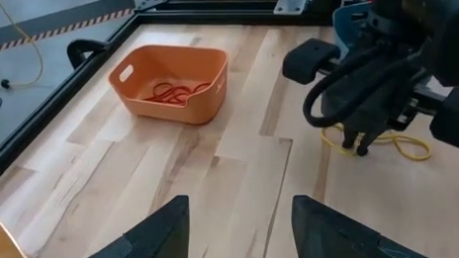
How far must the end effector move forward until its tips are level with the orange basket seen at (168,78)?
1: 41 cm
2: 8 cm
3: 13 cm
4: 24 cm
=> 1
Which way is the orange basket seen at (168,78) from the fingertips, left or right, and how far?
1: left 8 cm
2: right 8 cm
=> 1
